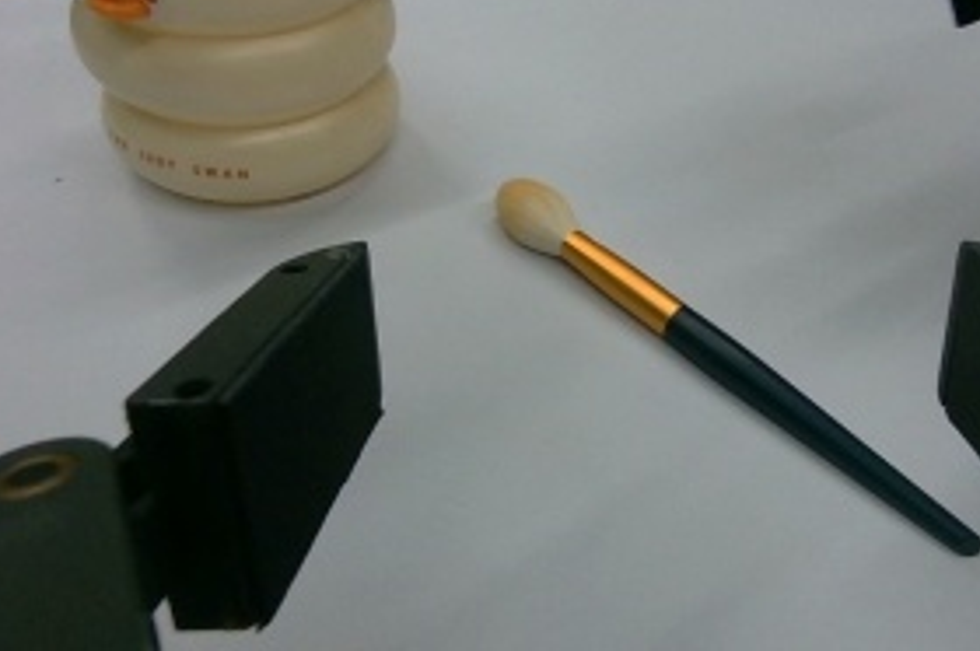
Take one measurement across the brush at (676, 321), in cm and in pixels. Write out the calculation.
True size ≈ 18.1 cm
Opposite edges: (500, 189), (978, 548)
Apparent size = sqrt((978 - 500)^2 + (548 - 189)^2) = 598 px
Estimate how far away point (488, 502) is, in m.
0.197
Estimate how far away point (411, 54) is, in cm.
36.4
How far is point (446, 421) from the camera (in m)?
0.213
